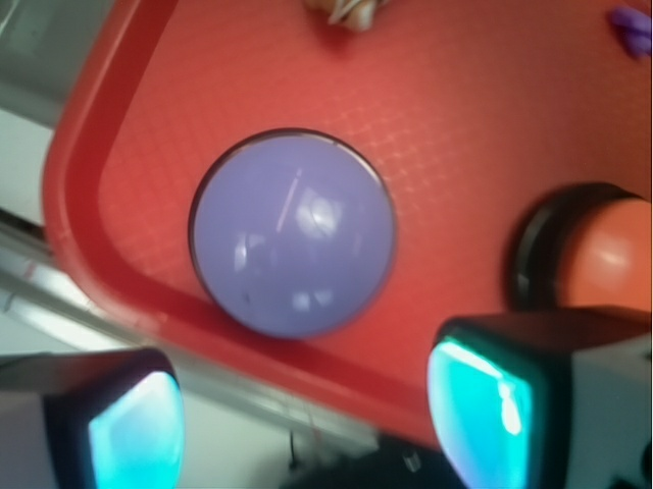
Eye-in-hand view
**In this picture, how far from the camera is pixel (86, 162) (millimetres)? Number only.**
134

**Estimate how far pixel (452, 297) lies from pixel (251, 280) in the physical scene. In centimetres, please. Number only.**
9.7

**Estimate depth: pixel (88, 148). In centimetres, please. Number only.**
13.3

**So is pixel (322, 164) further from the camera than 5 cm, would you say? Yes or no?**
yes

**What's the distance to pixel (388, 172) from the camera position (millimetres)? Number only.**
151

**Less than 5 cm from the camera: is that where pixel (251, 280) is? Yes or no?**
no

